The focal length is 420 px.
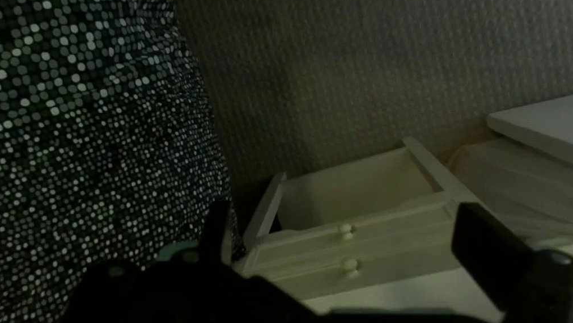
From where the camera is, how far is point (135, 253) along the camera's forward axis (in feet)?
1.415

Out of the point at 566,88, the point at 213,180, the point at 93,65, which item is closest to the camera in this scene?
the point at 93,65

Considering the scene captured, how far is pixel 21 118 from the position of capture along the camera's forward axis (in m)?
0.390

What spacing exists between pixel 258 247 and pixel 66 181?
0.305 m

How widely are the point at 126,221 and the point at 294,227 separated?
0.601 meters

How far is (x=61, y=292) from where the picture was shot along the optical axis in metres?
0.397

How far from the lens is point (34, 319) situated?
1.267ft

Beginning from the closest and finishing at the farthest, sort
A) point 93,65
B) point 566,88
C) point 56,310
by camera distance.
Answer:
point 56,310 → point 93,65 → point 566,88

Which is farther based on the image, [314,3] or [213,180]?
[314,3]

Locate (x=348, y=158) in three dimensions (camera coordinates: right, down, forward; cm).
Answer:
(15.5, -0.7, 106.3)

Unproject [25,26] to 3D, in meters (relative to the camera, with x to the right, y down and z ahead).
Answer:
(-0.254, -0.131, 0.393)

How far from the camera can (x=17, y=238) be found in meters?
0.385

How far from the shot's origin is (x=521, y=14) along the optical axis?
3.096 feet

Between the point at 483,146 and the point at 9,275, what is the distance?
889 millimetres

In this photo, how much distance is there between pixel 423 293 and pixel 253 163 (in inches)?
29.22

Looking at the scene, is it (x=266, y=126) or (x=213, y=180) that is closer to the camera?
(x=213, y=180)

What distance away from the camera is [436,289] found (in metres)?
0.393

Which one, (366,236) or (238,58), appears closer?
(366,236)

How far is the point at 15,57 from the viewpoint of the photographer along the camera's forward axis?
0.389 m

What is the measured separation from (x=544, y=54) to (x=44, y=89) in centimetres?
99.3

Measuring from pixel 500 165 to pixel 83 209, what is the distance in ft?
2.375

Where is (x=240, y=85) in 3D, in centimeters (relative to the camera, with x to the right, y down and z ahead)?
(-11.8, -19.2, 104.9)

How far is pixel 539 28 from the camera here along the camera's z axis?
945 mm
